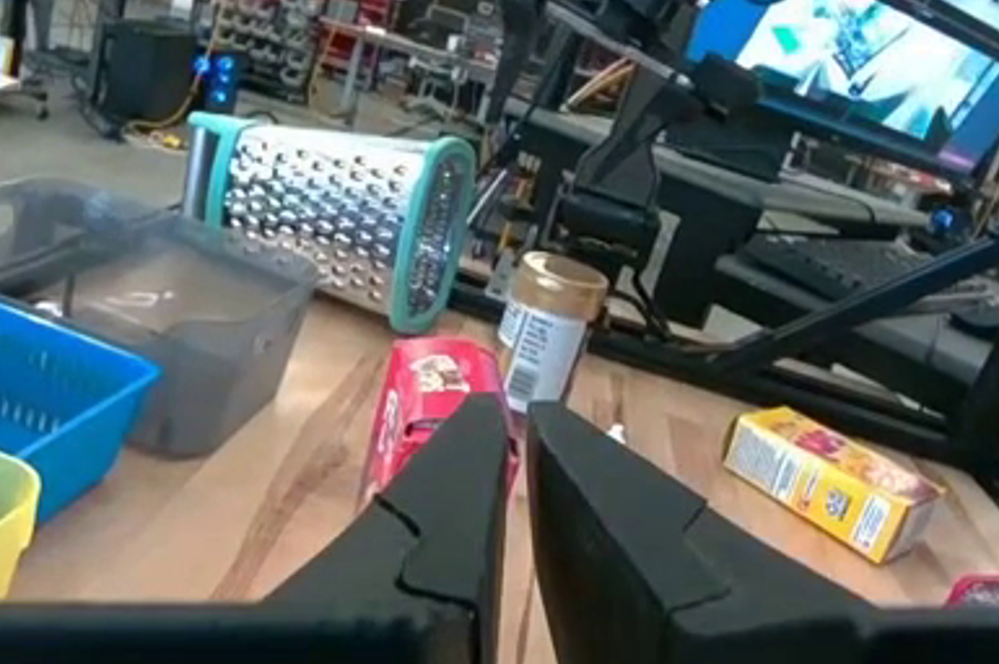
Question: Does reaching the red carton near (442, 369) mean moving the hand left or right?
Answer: left

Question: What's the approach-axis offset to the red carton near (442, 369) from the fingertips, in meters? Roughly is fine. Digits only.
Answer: 0.19

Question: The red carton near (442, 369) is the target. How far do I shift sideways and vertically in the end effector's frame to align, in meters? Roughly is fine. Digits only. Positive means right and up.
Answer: [-0.01, -0.08]

